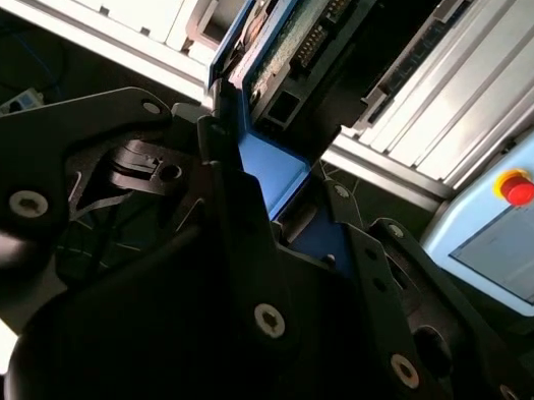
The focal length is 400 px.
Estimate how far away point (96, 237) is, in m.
1.533
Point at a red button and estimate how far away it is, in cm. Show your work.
Location: (518, 190)
Edge pixels: (508, 201), (529, 180)
Size in the image = sqrt((529 - 508)^2 + (201 - 180)^2) = 30 px
Real size: about 2.8 cm
Distance from the camera = focal length * real size / size in the image = 400 * 2.8 / 30 = 37.3 cm
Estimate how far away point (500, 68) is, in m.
0.391
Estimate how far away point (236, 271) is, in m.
0.071
